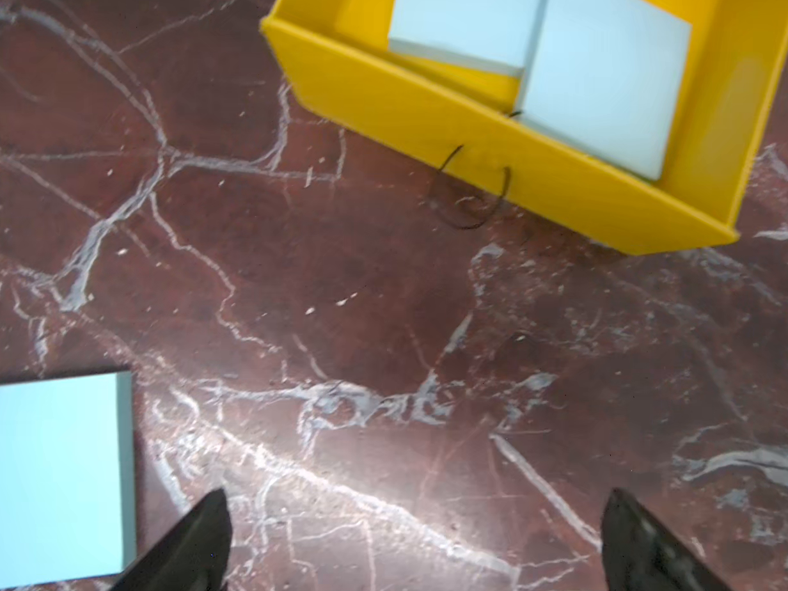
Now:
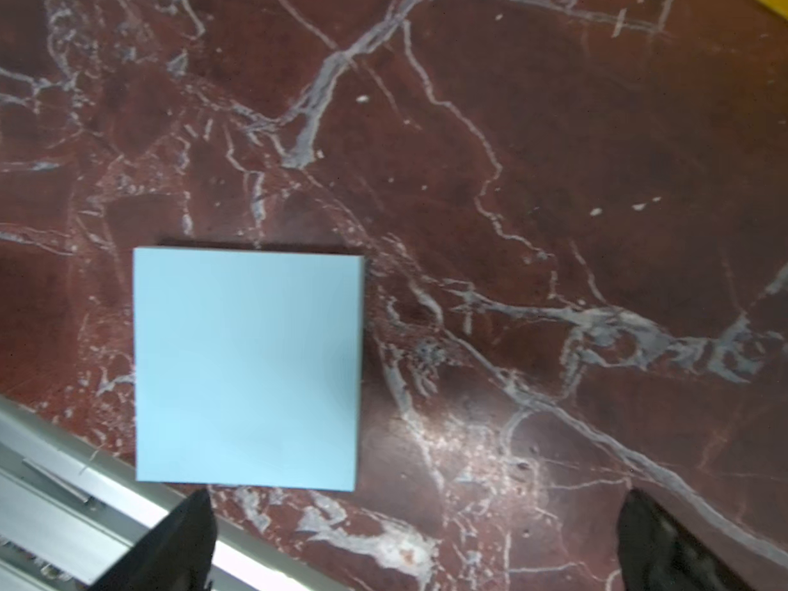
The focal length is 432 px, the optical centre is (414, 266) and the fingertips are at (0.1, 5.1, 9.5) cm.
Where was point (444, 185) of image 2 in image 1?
[191, 306]
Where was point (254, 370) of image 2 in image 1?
[32, 482]
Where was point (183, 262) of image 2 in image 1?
out of view
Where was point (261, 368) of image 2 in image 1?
[38, 479]
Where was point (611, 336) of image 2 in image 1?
[334, 404]
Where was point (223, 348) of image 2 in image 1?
[4, 467]
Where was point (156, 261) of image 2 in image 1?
out of view
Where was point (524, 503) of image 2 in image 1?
[282, 558]
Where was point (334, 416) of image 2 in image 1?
[102, 510]
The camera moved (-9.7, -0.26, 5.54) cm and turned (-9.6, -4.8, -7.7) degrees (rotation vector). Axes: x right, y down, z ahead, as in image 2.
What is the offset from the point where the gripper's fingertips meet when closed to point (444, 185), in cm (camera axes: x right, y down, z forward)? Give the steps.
Match in image 1: (191, 306)
Lens distortion: small
Corrected for the turn = (191, 306) rotated by (9.6, 4.8, 7.7) degrees = (236, 207)
Shift in x = 236 − 444 = -208 px
Pixels from centre = 236 − 414 = -178 px
Depth = (focal length × move right − pixels from centre × move ahead) / shift = (432 × (-9.7) − (-178) × 5.54) / (-208) = (-4190.4 − (-986.12)) / (-208) = -3204.28 / (-208) = 15.4 cm
Right of the camera ≈ 1.1 cm
Down from the camera ≈ -2.7 cm
From the fingertips = (right, down, depth) − fingertips = (1.1, -2.7, 15.4) − (0.1, 5.1, 9.5) = (1.0, -7.8, 5.9) cm
Between the fingers? no
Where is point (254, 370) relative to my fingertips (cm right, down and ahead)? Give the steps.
Match in image 1: (32, 482)
Lens distortion: small
Corrected for the turn = (32, 482) rotated by (9.6, 4.8, 7.7) degrees = (93, 344)
Shift in x = 93 − 254 = -161 px
Pixels from centre = 93 − 414 = -321 px
Depth = (focal length × move right − pixels from centre × move ahead) / shift = (432 × (-9.7) − (-321) × 5.54) / (-161) = (-4190.4 − (-1778.34)) / (-161) = -2412.06 / (-161) = 15.0 cm
Right of the camera ≈ -5.6 cm
Down from the camera ≈ 3.4 cm
From the fingertips = (right, down, depth) − fingertips = (-5.6, 3.4, 15.0) − (0.1, 5.1, 9.5) = (-5.7, -1.7, 5.5) cm
Between the fingers? no
